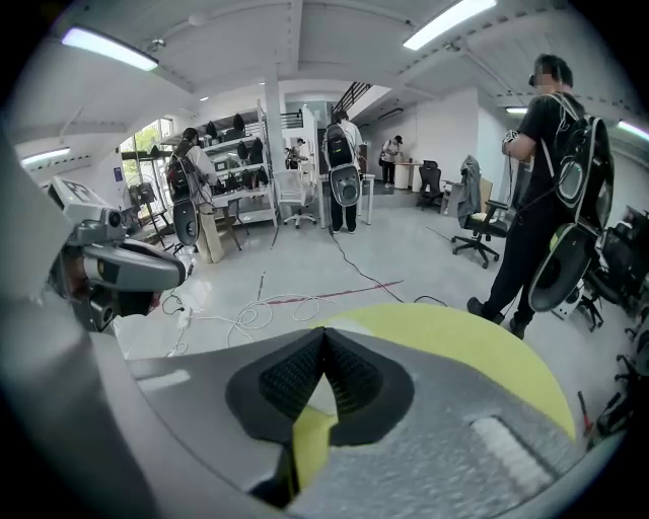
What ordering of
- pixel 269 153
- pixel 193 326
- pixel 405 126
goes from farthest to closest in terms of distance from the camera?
pixel 405 126, pixel 269 153, pixel 193 326

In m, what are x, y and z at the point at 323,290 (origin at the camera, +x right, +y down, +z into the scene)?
(-0.004, 0.282, 1.174)

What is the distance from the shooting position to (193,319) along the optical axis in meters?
0.903

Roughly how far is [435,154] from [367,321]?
4.299 meters

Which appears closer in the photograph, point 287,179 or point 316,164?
point 287,179

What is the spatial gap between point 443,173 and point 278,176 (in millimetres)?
3469

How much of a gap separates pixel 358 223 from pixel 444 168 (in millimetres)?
2554

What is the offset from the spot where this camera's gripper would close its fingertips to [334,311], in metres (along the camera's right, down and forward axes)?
(0.072, 0.334, 0.886)

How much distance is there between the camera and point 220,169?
1891 millimetres

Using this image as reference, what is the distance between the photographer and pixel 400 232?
2.031 meters

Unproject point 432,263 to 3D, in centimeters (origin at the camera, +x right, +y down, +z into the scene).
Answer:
(109.7, 9.0, 137.1)

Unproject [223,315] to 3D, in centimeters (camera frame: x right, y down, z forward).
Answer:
(-73.5, 44.9, 95.8)

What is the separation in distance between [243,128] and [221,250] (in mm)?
1754

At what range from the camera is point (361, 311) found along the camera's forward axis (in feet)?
0.762

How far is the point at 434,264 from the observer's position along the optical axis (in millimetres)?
1352

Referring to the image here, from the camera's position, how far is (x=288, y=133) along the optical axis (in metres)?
5.510

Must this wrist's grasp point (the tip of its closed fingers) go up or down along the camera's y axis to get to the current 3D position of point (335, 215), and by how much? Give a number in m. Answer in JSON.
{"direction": "up", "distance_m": 0.567}

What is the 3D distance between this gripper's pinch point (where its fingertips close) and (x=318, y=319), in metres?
0.912

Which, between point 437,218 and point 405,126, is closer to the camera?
point 437,218

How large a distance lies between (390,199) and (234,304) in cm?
343.4

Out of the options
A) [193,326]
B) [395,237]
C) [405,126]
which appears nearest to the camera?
[193,326]

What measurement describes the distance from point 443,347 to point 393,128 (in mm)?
5499

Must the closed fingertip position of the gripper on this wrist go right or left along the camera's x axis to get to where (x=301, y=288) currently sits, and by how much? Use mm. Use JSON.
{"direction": "left", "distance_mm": 175}

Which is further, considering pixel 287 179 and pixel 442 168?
pixel 442 168

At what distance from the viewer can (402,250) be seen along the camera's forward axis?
1613 millimetres

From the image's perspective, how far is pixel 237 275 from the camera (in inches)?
54.11

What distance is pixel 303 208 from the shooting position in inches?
105.82
